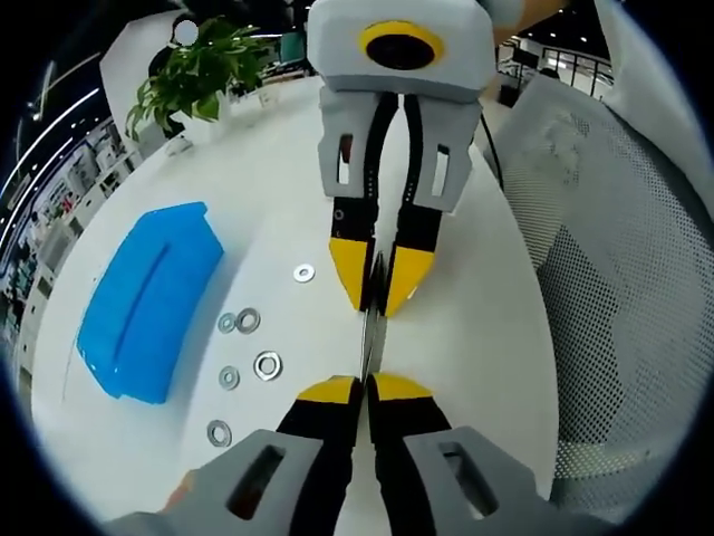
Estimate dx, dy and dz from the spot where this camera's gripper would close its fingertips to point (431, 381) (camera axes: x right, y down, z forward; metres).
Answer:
(0.036, 0.004, 0.003)

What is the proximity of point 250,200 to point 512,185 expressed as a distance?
0.32 meters

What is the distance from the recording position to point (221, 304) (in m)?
0.16

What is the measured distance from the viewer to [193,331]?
0.480 ft

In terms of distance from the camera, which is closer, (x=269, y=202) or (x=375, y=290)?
(x=375, y=290)

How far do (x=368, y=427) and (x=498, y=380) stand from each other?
0.261ft

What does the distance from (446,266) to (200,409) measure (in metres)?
0.20

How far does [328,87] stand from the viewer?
0.304 feet

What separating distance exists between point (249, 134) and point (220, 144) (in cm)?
7.8

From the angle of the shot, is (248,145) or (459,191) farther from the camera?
(248,145)

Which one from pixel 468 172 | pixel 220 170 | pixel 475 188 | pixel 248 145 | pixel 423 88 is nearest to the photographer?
pixel 423 88

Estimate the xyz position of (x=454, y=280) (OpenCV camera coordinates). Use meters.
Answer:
(0.065, 0.008, 0.157)

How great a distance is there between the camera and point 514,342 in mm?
124

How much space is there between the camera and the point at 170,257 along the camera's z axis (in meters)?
0.13

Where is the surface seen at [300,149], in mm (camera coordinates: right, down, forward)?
(-91, -181, 313)

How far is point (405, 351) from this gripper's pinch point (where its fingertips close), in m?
0.03

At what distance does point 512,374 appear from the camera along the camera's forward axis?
0.11 meters

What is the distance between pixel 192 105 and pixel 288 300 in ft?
1.73

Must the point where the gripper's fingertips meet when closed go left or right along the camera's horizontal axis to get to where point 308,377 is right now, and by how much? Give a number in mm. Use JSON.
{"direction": "left", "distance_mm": 34}

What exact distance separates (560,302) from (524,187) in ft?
0.48

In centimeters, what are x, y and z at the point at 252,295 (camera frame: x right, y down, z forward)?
(-8.1, 1.9, 16.3)

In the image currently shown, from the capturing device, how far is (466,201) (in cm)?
20.9

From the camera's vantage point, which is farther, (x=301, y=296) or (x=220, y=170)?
(x=220, y=170)

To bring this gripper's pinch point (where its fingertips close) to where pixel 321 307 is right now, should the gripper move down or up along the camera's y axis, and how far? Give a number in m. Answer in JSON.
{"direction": "up", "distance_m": 0.034}

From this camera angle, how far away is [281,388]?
0.12 meters

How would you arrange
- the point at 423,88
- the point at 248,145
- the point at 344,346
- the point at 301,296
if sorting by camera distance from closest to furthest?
the point at 423,88 → the point at 344,346 → the point at 301,296 → the point at 248,145

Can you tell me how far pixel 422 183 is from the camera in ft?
0.35
